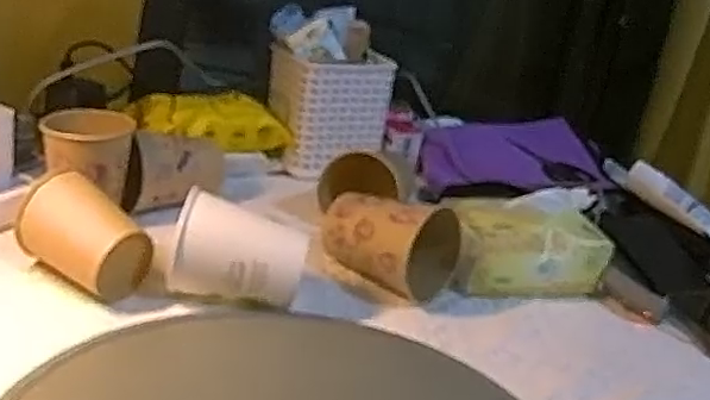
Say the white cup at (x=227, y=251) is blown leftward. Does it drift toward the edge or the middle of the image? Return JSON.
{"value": "the edge"}
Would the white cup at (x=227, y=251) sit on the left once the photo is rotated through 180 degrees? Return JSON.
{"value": "no"}
